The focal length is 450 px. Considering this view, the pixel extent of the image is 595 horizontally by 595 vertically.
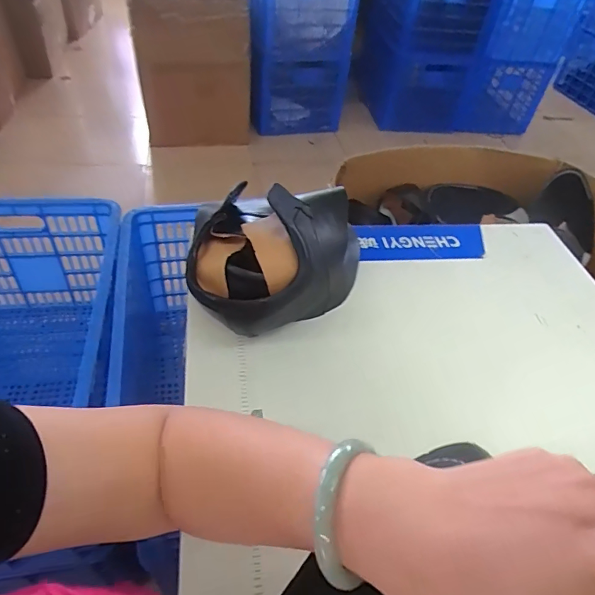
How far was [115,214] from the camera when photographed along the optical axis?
0.917 m

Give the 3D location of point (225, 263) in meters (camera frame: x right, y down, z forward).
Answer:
(-0.072, -0.034, 0.455)

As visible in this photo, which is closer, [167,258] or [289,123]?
[167,258]

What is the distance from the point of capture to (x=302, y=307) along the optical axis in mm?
469

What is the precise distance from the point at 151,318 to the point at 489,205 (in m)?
0.867

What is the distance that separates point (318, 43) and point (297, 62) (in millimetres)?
130

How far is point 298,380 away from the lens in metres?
0.513

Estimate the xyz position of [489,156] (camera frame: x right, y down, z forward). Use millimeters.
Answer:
(481, -353, 1140)

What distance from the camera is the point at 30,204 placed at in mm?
889

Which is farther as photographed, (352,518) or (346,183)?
(346,183)

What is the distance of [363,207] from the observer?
3.542 feet

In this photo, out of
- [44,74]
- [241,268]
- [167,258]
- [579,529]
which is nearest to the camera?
[579,529]

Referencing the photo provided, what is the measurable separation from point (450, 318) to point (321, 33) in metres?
1.982

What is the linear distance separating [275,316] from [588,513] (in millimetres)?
320

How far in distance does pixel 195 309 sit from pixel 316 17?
6.369ft

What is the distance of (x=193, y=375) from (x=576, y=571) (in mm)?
415

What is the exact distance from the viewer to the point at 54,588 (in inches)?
18.20

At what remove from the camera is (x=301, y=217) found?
1.561ft

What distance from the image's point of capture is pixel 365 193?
3.761 ft

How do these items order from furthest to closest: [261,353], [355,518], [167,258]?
1. [167,258]
2. [261,353]
3. [355,518]

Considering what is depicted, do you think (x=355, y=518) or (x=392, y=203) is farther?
(x=392, y=203)

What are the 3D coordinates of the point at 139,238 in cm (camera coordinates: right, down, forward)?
(-32.8, -12.3, 94.2)

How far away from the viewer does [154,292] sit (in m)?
1.055
